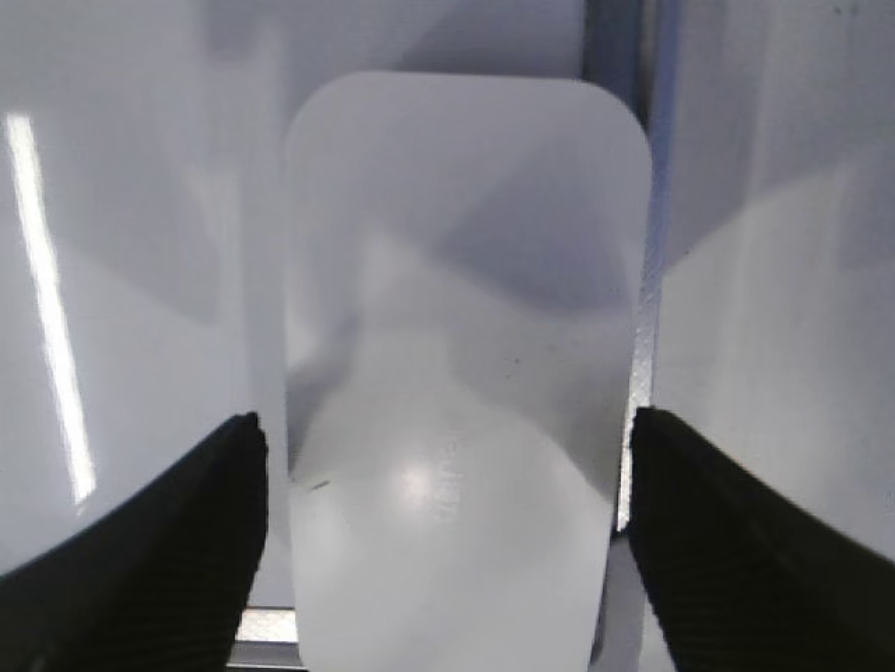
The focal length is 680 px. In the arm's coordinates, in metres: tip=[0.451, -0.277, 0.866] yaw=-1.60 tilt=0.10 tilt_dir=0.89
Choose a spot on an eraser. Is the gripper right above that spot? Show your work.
Eraser: pixel (462, 280)
Where the gripper would land: (447, 419)
Gap right in the image ≈ 0.002 m
Gap up in the image ≈ 0.027 m
Image right, in the arm's axes = (cos(yaw), sin(yaw)) = (cos(-1.60), sin(-1.60)) = (-0.029, -1.000)
Image up, in the arm's axes = (-sin(yaw), cos(yaw)) = (1.000, -0.029)
Move = gap right * image right + gap up * image up = 0.002 * (-0.029, -1.000) + 0.027 * (1.000, -0.029) = (0.027, -0.003) m
New position = tip + move = (0.451, -0.277) + (0.027, -0.003) = (0.478, -0.280) m
Distance to move = sqrt(0.027^2 + (-0.003)^2) = 0.027 m
Lined up (within 0.02 m)? 0.027 >= 0.02, so no
